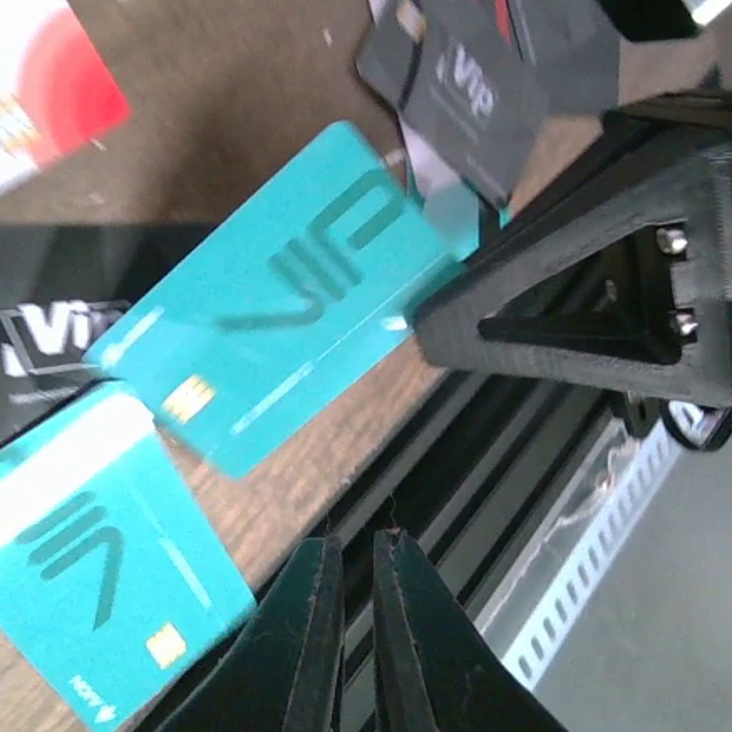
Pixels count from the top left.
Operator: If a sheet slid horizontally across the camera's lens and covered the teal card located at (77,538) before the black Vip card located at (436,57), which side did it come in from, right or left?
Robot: Left.
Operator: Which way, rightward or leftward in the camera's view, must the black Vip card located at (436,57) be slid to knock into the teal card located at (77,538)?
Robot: Leftward.
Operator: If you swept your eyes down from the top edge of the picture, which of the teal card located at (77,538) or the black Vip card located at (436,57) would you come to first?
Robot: The black Vip card.
